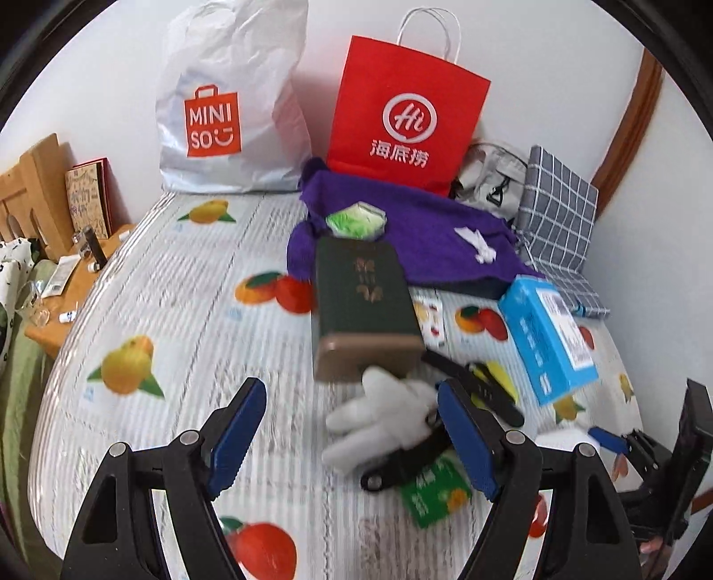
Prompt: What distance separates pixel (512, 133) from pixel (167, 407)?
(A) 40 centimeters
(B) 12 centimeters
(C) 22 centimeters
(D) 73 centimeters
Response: (D)

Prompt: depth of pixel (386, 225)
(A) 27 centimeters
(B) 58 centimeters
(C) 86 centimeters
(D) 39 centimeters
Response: (D)

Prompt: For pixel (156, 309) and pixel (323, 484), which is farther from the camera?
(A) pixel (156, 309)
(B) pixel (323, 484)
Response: (A)

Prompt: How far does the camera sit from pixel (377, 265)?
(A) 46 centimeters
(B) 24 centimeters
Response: (B)

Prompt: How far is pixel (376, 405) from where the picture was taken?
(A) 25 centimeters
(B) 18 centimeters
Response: (B)

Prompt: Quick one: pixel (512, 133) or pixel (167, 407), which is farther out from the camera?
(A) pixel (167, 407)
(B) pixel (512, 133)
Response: (B)

